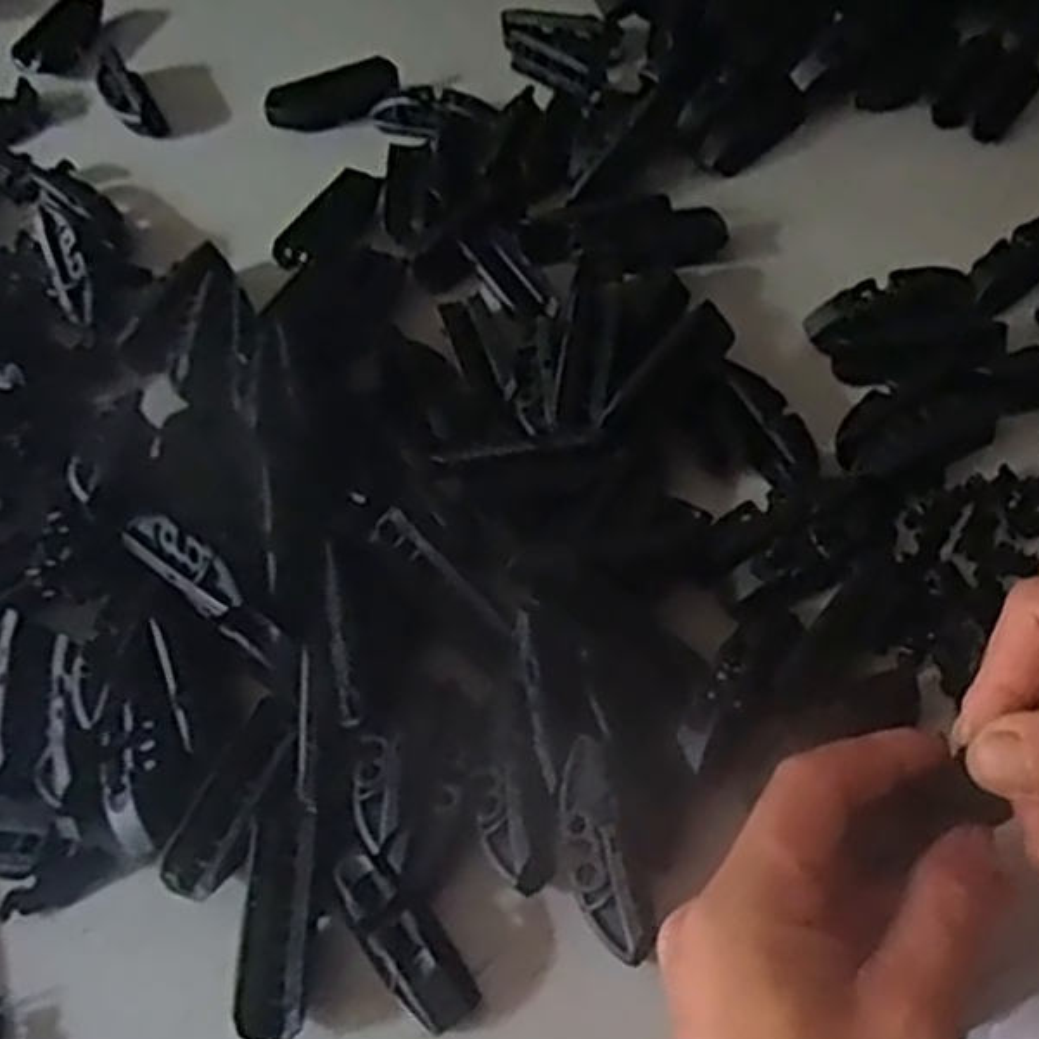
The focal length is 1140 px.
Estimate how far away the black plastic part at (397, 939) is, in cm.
35.1
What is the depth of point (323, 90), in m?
0.602
